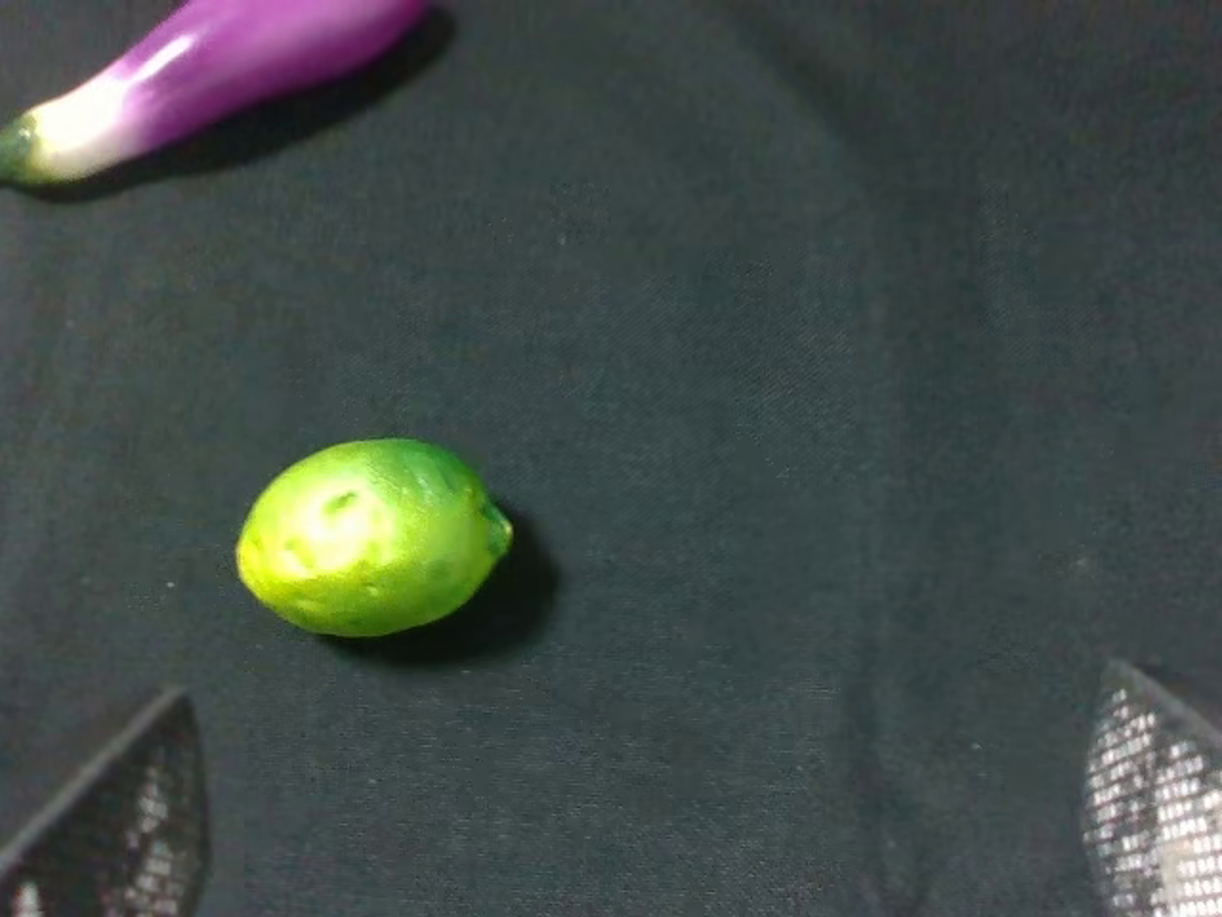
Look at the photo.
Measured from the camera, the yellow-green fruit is 14.1 in away.
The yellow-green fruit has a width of 2.9 in.
